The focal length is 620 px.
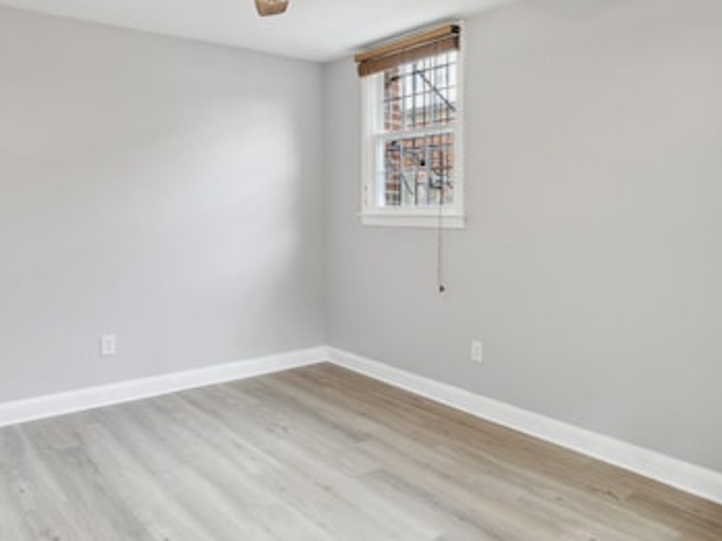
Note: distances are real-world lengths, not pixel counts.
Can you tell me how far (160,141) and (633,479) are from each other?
3.39 m

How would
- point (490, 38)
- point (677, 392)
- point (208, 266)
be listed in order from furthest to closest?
point (208, 266) > point (490, 38) > point (677, 392)

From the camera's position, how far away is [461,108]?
3.70m

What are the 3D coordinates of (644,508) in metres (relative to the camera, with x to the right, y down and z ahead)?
(1.19, 0.99, 2.65)

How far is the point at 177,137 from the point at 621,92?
9.26ft

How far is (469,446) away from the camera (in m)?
3.34

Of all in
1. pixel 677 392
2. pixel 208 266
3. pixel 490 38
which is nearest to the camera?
pixel 677 392

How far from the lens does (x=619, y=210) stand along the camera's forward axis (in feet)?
9.73

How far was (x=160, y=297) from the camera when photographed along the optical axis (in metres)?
4.22

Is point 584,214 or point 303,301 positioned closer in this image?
point 584,214

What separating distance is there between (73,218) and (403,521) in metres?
2.66

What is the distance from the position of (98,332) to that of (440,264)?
2208 millimetres

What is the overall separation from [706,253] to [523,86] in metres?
1.33

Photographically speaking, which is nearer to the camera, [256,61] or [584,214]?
[584,214]

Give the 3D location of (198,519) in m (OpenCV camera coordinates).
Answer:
(-0.65, 1.00, 2.64)

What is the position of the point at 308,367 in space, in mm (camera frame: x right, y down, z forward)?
(-399, 735, 4871)

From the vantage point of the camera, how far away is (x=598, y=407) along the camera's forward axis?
315 cm

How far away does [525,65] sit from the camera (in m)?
3.32

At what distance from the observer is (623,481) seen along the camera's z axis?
290 centimetres

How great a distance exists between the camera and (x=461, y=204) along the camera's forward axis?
377 cm

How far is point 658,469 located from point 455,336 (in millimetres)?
1382

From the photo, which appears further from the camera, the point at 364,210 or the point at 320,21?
the point at 364,210

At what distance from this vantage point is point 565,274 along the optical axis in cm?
324
